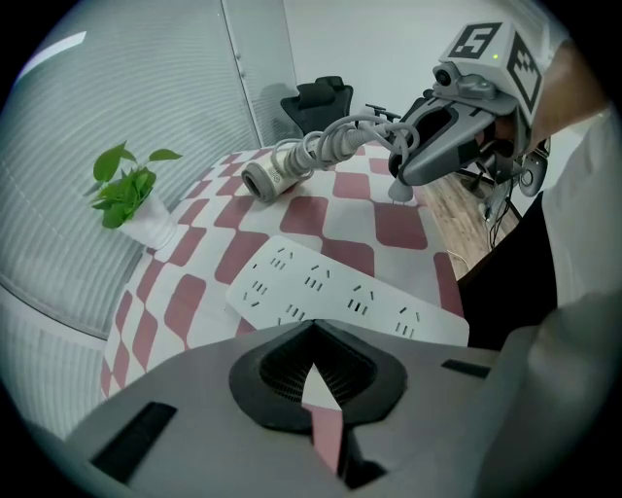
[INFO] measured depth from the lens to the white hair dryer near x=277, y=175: 21.2 centimeters
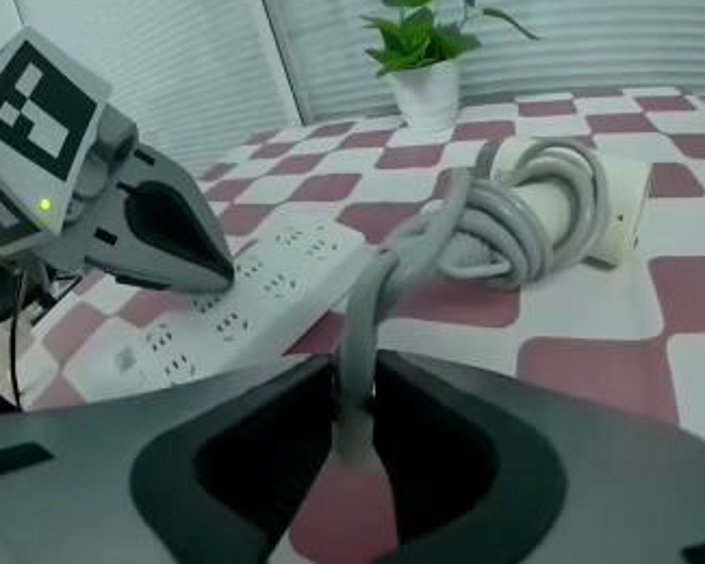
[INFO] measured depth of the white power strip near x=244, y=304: 22.7 centimeters
